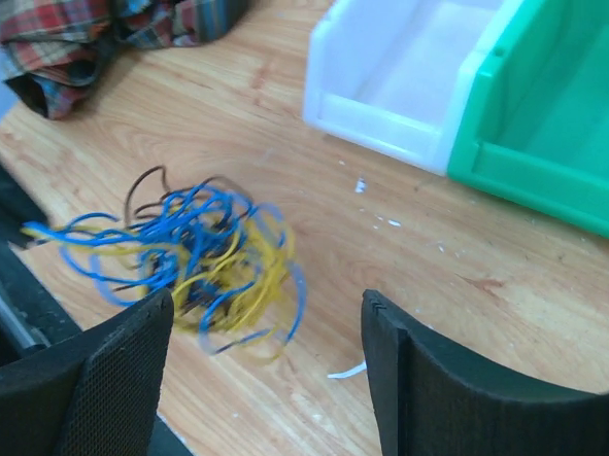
[INFO] hand lateral shift for the white plastic bin near x=397, y=51 (centimeters): right: 10.1
[INFO] fingertip-to-green plastic bin near x=590, y=139 distance (centimeters): 26.7
[INFO] the plaid shirt near x=60, y=36 horizontal offset from tool tip (centimeters): left: 22.4
